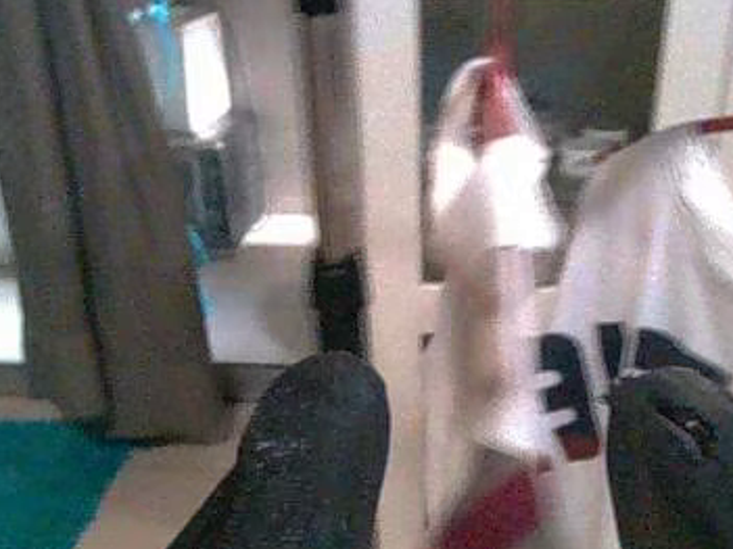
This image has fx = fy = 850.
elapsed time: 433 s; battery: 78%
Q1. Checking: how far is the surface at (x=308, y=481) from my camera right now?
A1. 71mm.

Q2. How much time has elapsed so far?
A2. The elapsed time is 433 s.

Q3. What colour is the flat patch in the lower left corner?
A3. It is teal.

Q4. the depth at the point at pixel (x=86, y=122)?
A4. 1114mm.

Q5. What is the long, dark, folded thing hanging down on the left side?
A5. A greyish-brown curtain or draped cloth

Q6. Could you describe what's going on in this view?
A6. This is a blurry indoor view with two dark, rounded gripper fingers reaching in from the bottom. White fabric with red and dark details hangs on the right in front of a pale frame. On the left there is long draped cloth, and a bright area shows behind it.

